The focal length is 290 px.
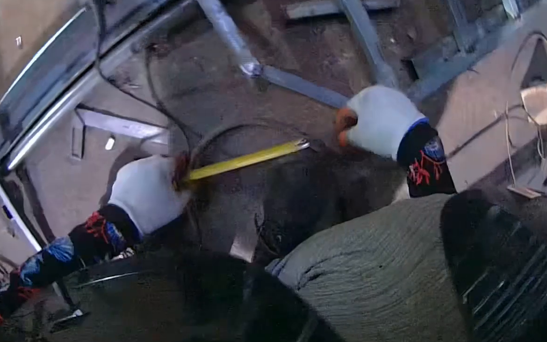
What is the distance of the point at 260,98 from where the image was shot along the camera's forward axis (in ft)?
1.589

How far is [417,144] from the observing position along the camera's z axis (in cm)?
33.1

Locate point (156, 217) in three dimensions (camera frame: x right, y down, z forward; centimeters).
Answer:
(-16.1, 6.7, 37.4)

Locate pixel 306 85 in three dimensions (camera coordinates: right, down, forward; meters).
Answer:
(0.059, -0.147, 0.482)

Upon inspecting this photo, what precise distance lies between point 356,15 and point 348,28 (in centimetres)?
8.1

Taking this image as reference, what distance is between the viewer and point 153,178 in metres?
0.357

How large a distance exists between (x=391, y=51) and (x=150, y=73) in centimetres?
44.8

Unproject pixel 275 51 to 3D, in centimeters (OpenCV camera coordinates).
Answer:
(0.6, -20.0, 45.5)

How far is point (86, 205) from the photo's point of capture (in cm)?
53.4

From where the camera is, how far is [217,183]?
1.780 feet

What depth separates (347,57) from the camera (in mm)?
473

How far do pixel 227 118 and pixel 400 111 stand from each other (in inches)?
11.50

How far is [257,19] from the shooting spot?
433mm

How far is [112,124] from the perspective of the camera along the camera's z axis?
0.473 metres

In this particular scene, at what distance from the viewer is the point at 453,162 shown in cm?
60.7

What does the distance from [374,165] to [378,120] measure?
0.801 ft
